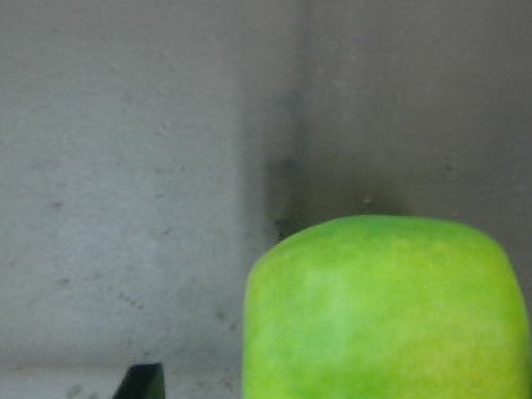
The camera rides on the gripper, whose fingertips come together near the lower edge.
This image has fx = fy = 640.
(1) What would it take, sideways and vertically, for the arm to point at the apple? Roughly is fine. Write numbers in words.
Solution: Right by one centimetre and up by two centimetres
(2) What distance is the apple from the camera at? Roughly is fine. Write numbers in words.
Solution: Thirteen centimetres
